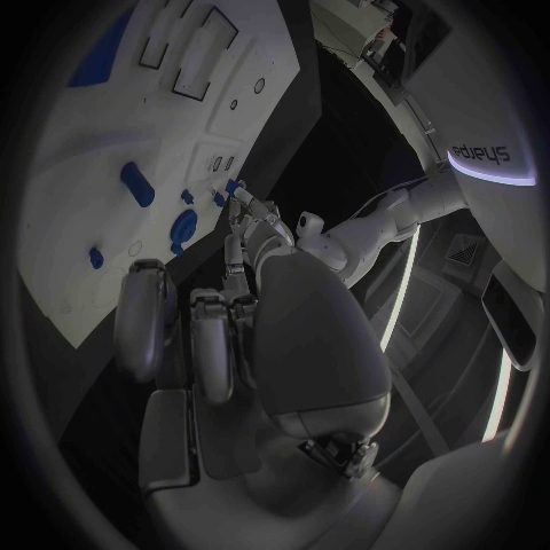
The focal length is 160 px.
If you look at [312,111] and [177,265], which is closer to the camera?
[177,265]

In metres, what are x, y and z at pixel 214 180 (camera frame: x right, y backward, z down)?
(-0.103, -0.257, -0.139)

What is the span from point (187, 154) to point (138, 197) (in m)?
0.102

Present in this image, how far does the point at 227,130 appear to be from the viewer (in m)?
0.188

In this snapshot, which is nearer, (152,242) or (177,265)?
(152,242)

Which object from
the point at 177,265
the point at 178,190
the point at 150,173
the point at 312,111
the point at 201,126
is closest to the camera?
the point at 150,173

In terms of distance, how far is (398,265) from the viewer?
2206mm

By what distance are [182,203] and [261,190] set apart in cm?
44.3

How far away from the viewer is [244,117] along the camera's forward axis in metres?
0.197

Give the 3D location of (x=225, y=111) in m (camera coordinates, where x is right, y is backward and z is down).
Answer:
(-0.060, -0.156, -0.171)

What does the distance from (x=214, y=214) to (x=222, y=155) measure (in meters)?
0.161

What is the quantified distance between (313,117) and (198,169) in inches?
20.62

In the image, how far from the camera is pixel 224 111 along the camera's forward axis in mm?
154

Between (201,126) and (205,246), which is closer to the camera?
(201,126)

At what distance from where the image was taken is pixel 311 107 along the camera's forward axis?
1.248ft

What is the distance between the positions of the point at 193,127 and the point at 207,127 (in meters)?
0.025

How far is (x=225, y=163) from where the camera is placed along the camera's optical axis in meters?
0.243

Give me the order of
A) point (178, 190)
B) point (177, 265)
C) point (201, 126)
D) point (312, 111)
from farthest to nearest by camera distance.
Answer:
1. point (312, 111)
2. point (177, 265)
3. point (178, 190)
4. point (201, 126)

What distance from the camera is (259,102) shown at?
0.195 m

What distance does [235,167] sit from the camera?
29.8cm

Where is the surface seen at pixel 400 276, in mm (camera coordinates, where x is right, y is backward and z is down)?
(2333, -2195, 41)

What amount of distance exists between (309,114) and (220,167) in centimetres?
41.0

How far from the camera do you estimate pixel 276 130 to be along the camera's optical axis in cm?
33.1
